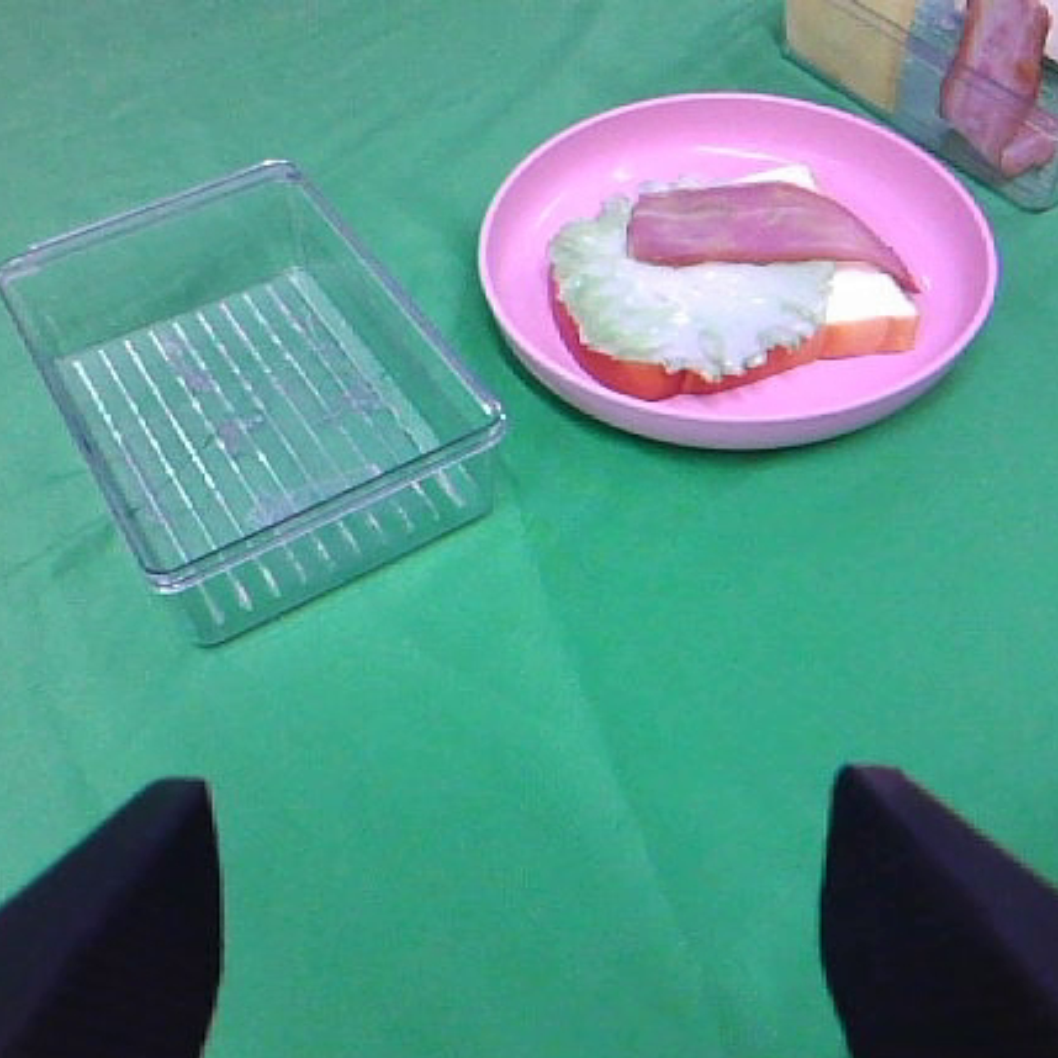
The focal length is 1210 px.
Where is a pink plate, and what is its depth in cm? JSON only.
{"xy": [709, 136], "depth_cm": 57.1}
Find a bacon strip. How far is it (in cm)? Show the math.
Position in the image: (763, 220)
Edge pixels: (632, 214), (882, 239)
Size in pixels = sqrt((882 - 632)**2 + (239 - 214)**2) = 251 px
Real size ~ 10.5 cm
Depth = focal length * real size / size in pixels = 1210 * 10.5 / 251 = 50.6 cm
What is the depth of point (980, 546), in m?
0.441
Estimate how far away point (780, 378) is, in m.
0.493
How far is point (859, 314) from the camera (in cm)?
48.7
